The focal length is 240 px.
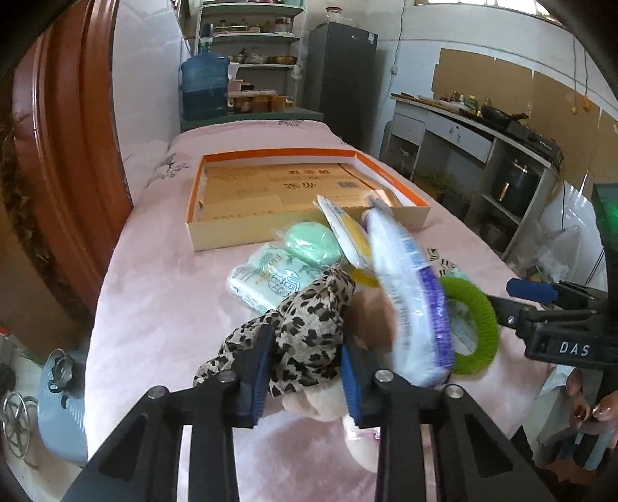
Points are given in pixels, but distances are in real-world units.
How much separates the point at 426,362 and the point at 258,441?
4.01 inches

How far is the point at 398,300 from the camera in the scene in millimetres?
94

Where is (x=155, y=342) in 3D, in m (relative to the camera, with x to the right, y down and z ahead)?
(-0.113, 0.055, 0.146)

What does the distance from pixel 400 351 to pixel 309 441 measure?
7.9 centimetres

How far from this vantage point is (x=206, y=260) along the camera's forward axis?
217 mm

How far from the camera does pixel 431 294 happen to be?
87 millimetres

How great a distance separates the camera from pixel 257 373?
7.9 cm

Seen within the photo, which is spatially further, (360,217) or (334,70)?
(334,70)

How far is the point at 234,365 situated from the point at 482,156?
1.41 meters

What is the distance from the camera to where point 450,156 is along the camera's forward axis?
1.36 meters

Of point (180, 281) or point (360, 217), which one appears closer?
point (180, 281)

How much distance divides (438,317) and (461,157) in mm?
1773

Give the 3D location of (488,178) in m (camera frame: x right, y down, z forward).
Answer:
(1.003, -0.502, 0.946)

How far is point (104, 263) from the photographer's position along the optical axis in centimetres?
26.2

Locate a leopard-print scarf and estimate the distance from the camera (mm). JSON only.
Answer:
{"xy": [309, 328], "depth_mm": 96}

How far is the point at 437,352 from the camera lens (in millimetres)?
81

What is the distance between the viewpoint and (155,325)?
0.513 ft

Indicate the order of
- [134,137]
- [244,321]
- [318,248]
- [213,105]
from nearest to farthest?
[244,321], [318,248], [134,137], [213,105]

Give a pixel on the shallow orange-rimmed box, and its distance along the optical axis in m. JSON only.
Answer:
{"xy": [216, 232], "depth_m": 0.217}

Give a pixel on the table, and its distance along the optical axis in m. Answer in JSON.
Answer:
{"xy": [154, 309], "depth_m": 0.167}
